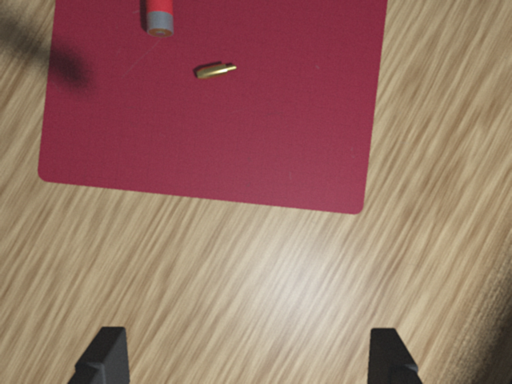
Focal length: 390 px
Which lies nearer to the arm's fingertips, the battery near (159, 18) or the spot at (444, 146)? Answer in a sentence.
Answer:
Comparing the battery near (159, 18) with the spot at (444, 146), the fingertips are nearer to the battery near (159, 18).
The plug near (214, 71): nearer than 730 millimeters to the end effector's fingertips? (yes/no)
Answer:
Yes
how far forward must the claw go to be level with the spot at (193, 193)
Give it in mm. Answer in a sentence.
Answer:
Ignoring sideways offset, the spot at (193, 193) is ahead of the fingertips along the gripper's pointing direction by 289 millimeters.
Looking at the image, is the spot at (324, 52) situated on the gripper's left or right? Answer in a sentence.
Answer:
The lateral correction needed for the spot at (324, 52) is to the right.
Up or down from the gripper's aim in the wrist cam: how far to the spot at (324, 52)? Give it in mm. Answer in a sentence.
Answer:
The up/down offset of the spot at (324, 52) from the tool axis, in the tool frame, is 139 millimeters up.
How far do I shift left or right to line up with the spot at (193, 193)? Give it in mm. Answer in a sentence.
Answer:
The left/right displacement of the spot at (193, 193) relative to the tool tip is 68 millimeters left.
